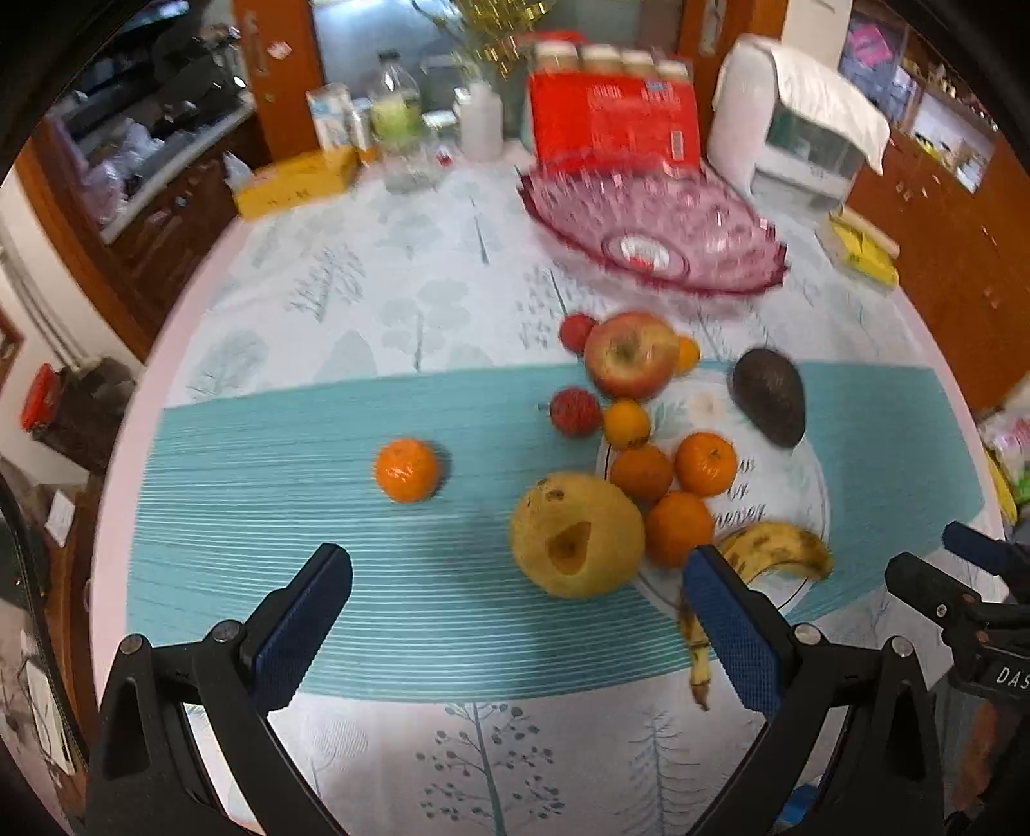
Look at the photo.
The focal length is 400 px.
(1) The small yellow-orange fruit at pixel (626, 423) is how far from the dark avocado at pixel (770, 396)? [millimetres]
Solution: 118 millimetres.
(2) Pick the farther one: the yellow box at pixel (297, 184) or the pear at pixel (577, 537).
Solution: The yellow box.
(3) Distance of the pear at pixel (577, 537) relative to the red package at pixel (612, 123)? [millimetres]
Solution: 520 millimetres.
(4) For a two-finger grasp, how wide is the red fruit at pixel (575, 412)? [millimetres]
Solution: 32 millimetres.
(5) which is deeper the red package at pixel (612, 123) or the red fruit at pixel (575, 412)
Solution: The red package.
